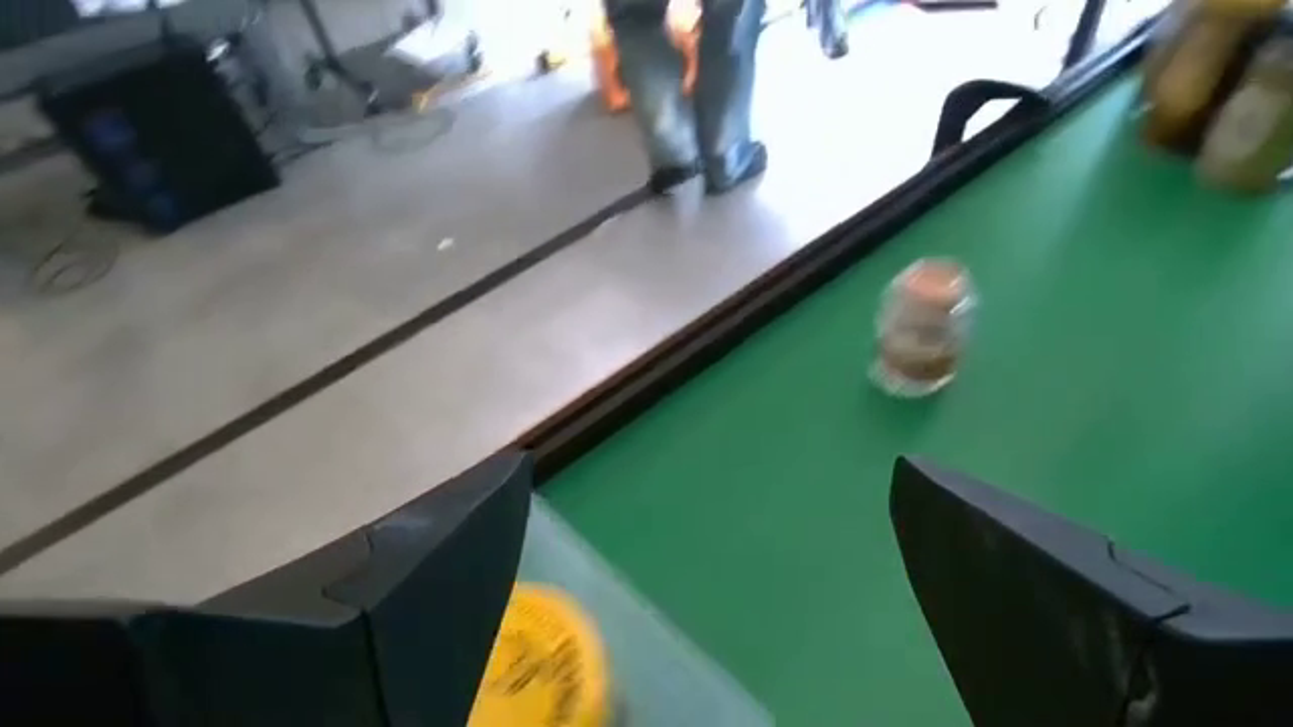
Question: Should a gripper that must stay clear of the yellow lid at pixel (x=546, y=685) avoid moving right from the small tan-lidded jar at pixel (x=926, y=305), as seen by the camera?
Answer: no

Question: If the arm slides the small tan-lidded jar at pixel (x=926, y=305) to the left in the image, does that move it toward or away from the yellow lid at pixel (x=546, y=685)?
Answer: toward

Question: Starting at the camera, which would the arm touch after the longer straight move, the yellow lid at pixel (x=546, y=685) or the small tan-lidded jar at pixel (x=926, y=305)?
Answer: the small tan-lidded jar

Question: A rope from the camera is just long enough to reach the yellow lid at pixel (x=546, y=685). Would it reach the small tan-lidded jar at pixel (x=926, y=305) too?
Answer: no

